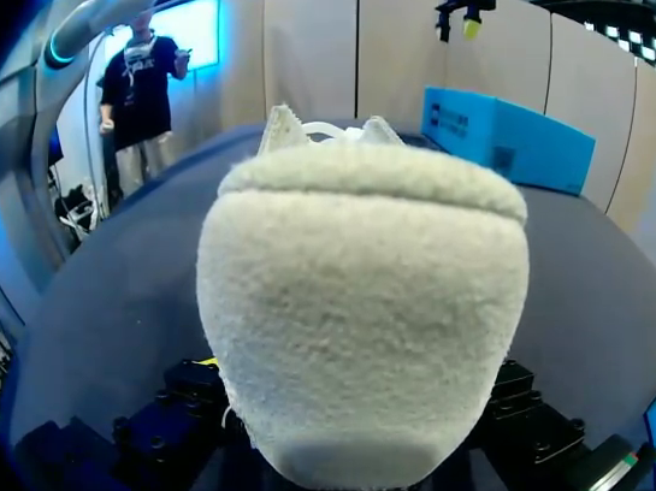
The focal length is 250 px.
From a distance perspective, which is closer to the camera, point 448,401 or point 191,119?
point 448,401

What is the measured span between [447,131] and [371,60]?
1.227 meters

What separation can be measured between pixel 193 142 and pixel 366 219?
7.793ft

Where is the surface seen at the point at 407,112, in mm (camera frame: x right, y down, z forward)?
(527, -929, 1520)

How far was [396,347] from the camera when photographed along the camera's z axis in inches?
1.67

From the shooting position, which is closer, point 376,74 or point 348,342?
point 348,342

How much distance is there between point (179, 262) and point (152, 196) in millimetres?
241

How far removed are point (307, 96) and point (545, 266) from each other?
175.3cm

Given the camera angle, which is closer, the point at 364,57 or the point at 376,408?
the point at 376,408

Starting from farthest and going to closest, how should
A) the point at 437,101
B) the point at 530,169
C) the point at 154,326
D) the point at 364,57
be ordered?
the point at 364,57 → the point at 437,101 → the point at 530,169 → the point at 154,326

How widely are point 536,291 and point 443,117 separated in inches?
18.21

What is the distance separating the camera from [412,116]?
1.538m

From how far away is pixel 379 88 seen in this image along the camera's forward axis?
4.586 feet

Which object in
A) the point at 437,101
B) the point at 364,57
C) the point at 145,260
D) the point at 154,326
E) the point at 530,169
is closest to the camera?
the point at 154,326

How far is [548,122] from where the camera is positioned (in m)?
0.270

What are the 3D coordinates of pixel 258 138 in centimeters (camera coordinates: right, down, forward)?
(-18.5, -27.7, 60.4)

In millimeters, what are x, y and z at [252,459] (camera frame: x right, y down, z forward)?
(-39, 99, 84)

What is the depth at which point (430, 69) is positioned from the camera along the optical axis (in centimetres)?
133.4

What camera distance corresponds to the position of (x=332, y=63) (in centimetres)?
132.3

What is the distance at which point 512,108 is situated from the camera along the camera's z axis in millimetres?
275

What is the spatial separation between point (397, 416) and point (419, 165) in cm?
5.3

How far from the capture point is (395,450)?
48 millimetres

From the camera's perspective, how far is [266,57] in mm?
1471
